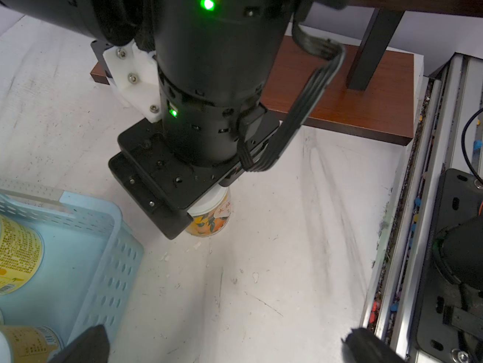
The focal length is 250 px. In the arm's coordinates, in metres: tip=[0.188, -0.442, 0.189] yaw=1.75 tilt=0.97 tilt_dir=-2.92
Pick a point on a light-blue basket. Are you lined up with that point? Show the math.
Light-blue basket: pixel (96, 212)
Going straight down, the gripper lands at: (243, 343)
Offset right in the picture ≈ -0.126 m
Offset up in the picture ≈ 0.097 m
Picture right, in the arm's axes = (cos(yaw), sin(yaw)) = (cos(1.75), sin(1.75)) = (-0.178, 0.984)
Picture up, in the arm's axes = (-sin(yaw), cos(yaw)) = (-0.984, -0.178)
Move = offset right · picture right + offset up · picture up = -0.126 · (-0.178, 0.984) + 0.097 · (-0.984, -0.178) = (-0.073, -0.141) m
Target = tip + move = (0.188, -0.442) + (-0.073, -0.141) = (0.115, -0.583) m
Distance to move = √((-0.073)² + (-0.141)²) = 0.159 m
Lined up (within 0.02 m)? 0.159 ≥ 0.02, so no
